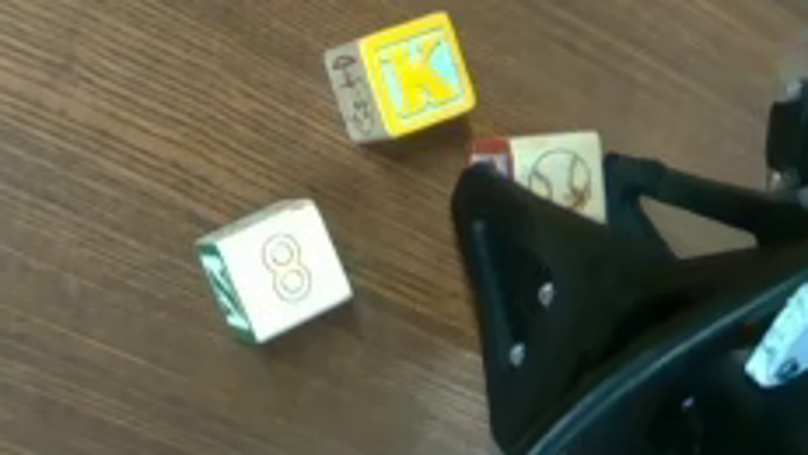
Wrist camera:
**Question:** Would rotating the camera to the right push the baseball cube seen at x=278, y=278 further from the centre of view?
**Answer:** yes

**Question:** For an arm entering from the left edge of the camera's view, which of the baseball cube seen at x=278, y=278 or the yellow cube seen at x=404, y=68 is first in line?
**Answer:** the baseball cube

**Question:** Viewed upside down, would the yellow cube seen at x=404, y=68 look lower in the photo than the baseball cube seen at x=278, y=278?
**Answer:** yes

